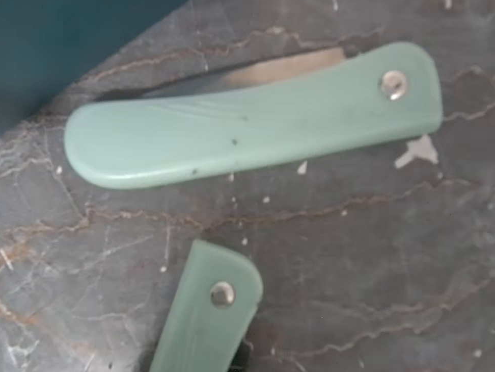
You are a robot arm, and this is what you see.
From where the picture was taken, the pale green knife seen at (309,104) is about 9 cm away.
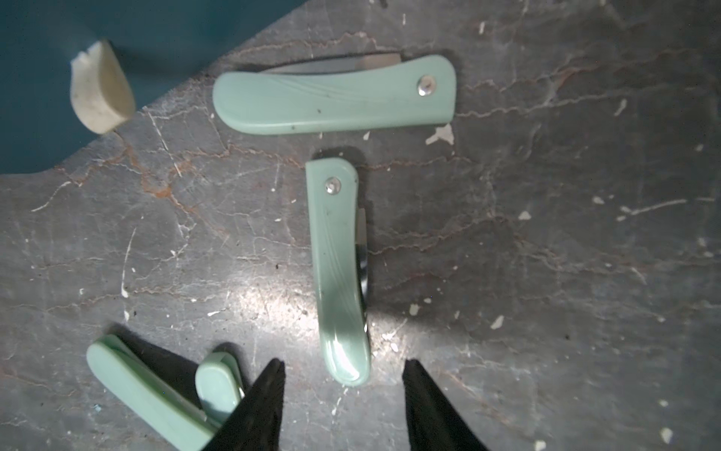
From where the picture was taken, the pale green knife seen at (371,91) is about 10 cm away.
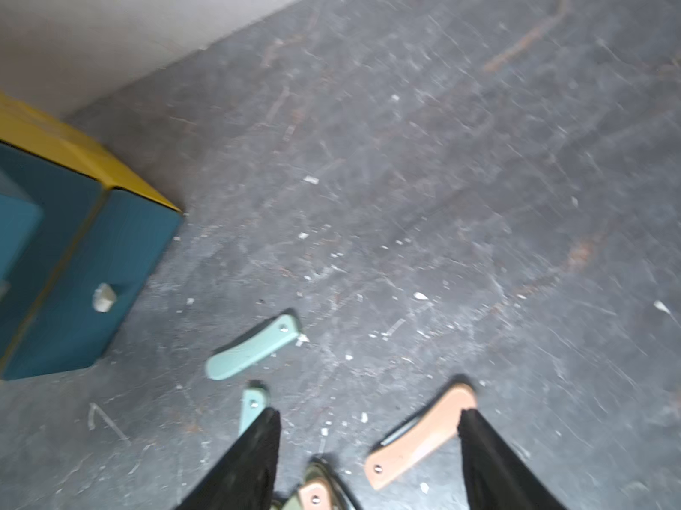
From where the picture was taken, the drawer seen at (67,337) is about 27 cm away.
